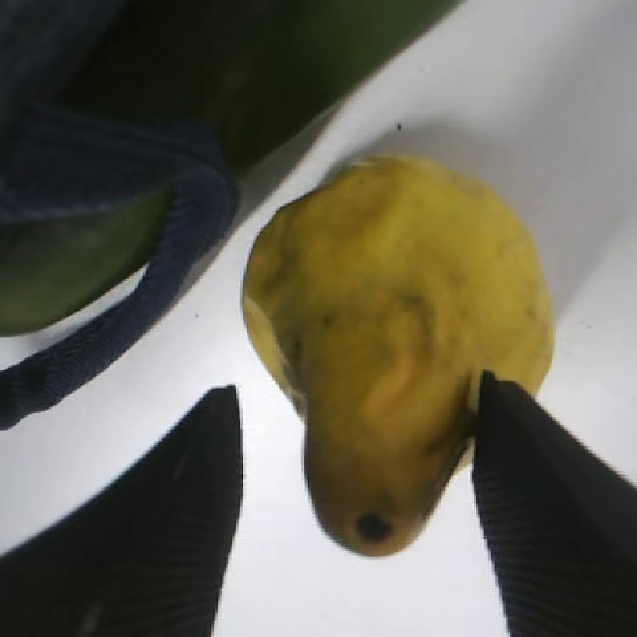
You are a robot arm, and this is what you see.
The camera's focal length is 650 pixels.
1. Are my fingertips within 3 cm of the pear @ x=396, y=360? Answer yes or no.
Yes
